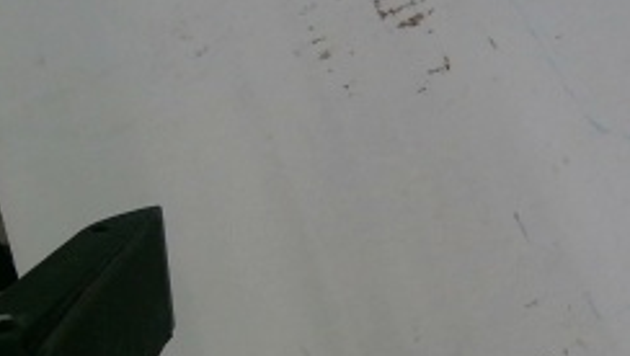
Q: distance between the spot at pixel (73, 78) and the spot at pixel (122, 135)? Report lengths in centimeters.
4.5 cm
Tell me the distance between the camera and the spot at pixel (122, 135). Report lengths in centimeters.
30.3 cm
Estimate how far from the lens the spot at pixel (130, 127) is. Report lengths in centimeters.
30.5 cm
